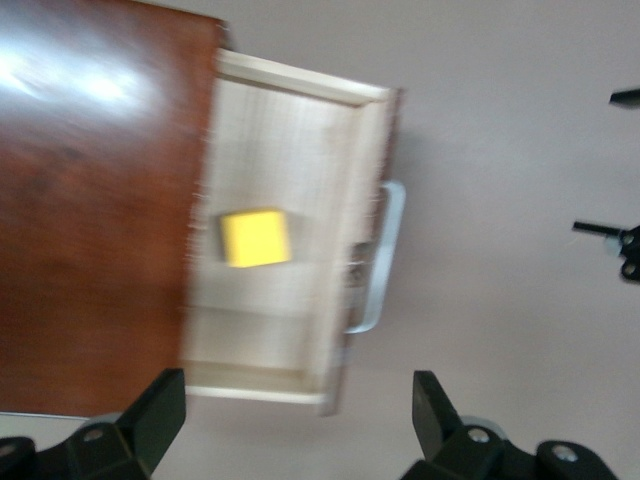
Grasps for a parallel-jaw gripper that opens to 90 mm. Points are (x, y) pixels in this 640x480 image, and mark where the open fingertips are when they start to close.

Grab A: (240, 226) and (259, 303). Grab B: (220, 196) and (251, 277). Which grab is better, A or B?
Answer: B

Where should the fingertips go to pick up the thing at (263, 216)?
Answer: [[220, 238], [295, 228]]

